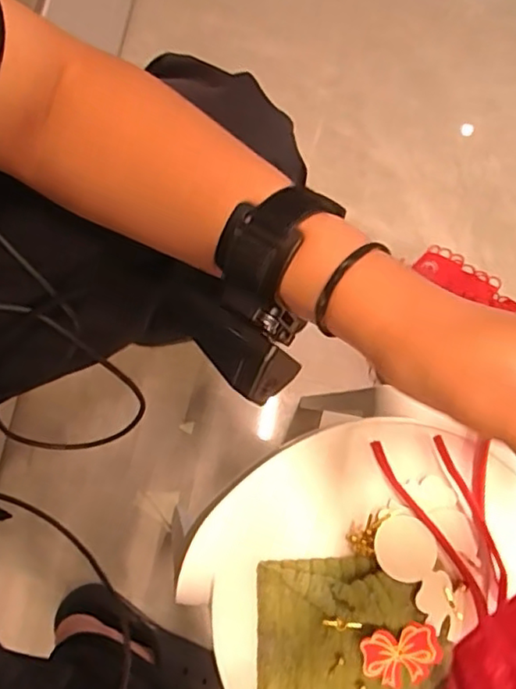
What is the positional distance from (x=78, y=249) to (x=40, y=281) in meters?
0.04

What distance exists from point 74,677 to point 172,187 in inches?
13.98

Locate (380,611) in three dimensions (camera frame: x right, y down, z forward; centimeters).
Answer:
(7.9, 17.2, 38.6)

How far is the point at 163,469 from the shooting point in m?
0.83

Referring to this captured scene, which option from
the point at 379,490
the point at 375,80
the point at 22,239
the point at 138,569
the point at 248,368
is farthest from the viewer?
the point at 375,80

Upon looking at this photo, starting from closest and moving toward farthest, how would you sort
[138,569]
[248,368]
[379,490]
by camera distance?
[248,368] → [379,490] → [138,569]

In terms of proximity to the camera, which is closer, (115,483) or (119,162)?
(119,162)

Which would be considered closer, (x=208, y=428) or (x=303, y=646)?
(x=303, y=646)

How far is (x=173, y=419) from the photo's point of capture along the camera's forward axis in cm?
84.9

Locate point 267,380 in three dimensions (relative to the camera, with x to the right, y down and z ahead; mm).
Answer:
(4, 17, 282)

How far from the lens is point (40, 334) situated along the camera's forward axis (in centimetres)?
42.2

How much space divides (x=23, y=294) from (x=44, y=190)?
0.10 metres

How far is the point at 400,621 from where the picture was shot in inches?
15.32

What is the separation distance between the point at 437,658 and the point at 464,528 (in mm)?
84

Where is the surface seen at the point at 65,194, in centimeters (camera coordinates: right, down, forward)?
(-10.1, -7.8, 31.1)

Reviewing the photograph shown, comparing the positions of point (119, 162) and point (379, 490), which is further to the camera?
point (379, 490)

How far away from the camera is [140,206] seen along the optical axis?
0.30 metres

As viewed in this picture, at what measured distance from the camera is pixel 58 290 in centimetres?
39.3

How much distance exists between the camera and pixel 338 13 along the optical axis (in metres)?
0.99

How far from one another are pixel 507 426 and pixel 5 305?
32.6 cm

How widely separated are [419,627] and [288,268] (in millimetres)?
269

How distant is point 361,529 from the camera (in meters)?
0.41

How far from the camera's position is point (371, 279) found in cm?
24.7
